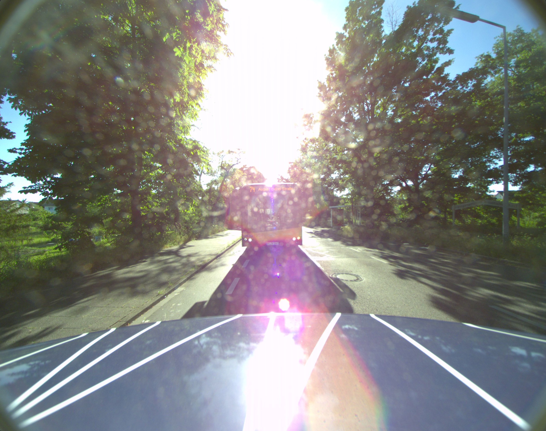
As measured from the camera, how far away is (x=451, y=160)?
894 cm

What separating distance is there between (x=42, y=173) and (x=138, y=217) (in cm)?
343

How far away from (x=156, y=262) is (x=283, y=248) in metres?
5.51

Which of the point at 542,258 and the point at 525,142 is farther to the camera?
the point at 525,142

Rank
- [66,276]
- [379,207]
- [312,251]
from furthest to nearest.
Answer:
[379,207] > [312,251] > [66,276]

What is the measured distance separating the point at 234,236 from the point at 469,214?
22.2m

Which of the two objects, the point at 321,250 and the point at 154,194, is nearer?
the point at 321,250

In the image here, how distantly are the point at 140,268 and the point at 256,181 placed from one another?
147ft

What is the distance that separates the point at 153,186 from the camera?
11420mm

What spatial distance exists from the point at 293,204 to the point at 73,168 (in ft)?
27.4

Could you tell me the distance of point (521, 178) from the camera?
1066cm

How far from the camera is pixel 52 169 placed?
6690 mm

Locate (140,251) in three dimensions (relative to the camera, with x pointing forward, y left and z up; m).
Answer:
(7.60, 5.29, -1.33)

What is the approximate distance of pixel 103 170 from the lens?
6.53 metres

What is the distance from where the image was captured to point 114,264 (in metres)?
6.02

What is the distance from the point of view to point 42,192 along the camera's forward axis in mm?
7019

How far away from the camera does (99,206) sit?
10.9 m

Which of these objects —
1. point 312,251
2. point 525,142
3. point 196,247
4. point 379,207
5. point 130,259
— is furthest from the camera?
point 379,207

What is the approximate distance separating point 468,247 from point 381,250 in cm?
293

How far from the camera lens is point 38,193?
6.93 m

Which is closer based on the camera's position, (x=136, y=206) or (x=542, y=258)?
(x=542, y=258)

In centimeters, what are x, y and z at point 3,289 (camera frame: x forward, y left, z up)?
(387, 545, -146)

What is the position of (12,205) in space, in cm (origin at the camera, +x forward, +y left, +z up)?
(972, 1326, 64)
